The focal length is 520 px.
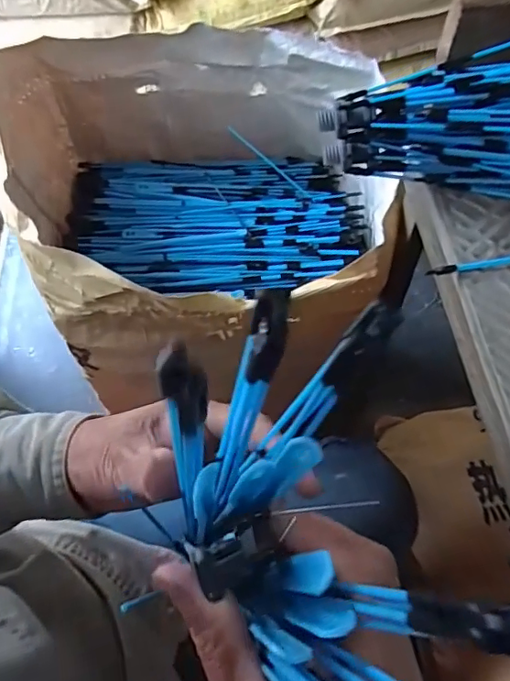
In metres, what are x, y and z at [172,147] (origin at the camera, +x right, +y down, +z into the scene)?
(-0.114, -0.267, 0.687)

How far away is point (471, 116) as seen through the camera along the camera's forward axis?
297 millimetres

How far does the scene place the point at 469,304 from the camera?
0.32m

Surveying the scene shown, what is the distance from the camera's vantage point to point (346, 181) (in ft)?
2.20

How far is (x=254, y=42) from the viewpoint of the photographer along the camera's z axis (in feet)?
1.78

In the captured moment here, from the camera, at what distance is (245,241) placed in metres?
0.57

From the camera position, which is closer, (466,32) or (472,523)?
(466,32)

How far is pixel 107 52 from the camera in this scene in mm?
536

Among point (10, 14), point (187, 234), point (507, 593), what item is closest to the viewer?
point (187, 234)

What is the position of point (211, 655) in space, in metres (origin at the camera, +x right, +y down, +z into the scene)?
(-0.014, 0.102, 0.183)

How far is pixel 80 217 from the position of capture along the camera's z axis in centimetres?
59.9

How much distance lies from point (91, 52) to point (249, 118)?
0.678 feet

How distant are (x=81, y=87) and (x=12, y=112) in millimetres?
91

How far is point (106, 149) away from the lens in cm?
67.7

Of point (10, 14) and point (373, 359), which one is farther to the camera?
point (10, 14)

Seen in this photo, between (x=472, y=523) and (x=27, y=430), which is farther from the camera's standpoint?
(x=472, y=523)

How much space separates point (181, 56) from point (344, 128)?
0.34 metres

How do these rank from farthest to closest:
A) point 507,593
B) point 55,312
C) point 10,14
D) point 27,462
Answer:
point 10,14, point 507,593, point 55,312, point 27,462

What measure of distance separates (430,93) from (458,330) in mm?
157

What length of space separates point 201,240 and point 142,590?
34.2 centimetres

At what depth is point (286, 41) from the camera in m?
0.54

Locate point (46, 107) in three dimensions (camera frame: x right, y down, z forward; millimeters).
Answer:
(-247, -275, 581)

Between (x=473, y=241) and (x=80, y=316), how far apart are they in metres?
0.36
